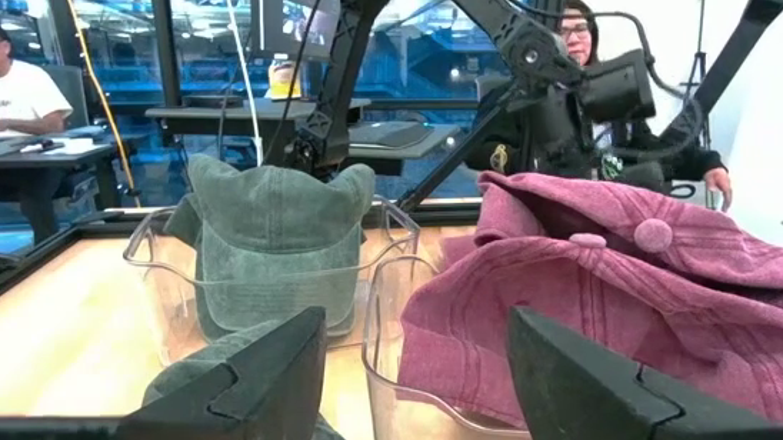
Would shifting the carried grey hat seen at (267, 222) a little to the right in the picture bring it closer to the maroon hat seen at (629, 263) there?

Yes

If the carried grey hat seen at (267, 222) and the maroon hat seen at (629, 263) were packed in a box in reverse order from how the photo shows them, which side would the maroon hat seen at (629, 263) be on, right or left?

Left

To focus on the maroon hat seen at (629, 263) instead of the carried grey hat seen at (267, 222), should a photographer set the lens nearer or farther?

Nearer

Cutting a taut straight cable from the camera to each object, which object, the maroon hat seen at (629, 263) or the carried grey hat seen at (267, 222), gets the shorter cable?

The maroon hat

